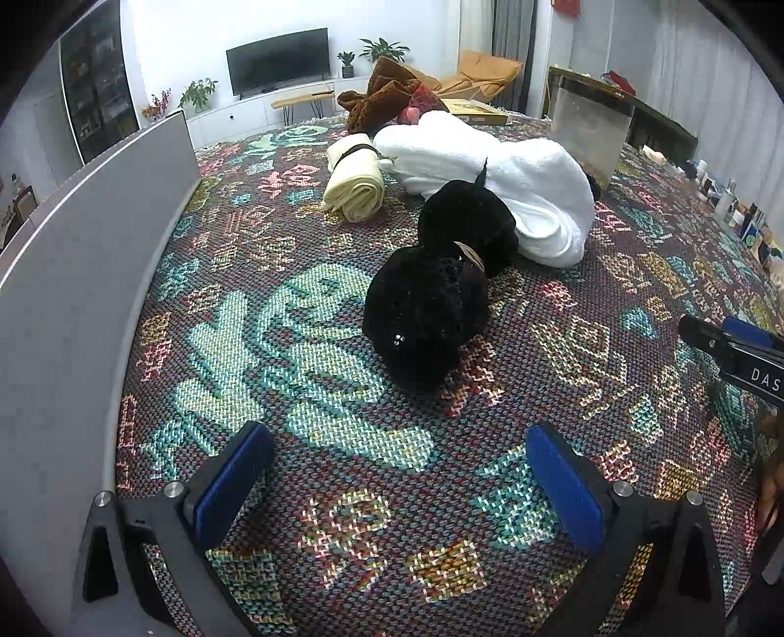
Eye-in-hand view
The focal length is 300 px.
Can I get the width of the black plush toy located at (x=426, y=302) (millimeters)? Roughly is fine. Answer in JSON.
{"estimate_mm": 46}
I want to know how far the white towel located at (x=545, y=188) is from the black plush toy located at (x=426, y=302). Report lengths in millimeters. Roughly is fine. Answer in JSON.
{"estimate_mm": 103}
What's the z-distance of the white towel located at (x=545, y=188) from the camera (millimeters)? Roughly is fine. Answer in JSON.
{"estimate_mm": 135}
